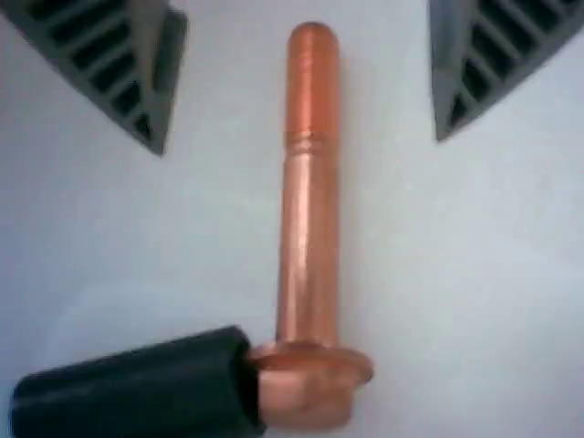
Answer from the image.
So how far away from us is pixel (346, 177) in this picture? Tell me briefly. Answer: The depth of pixel (346, 177) is 16.8 cm.
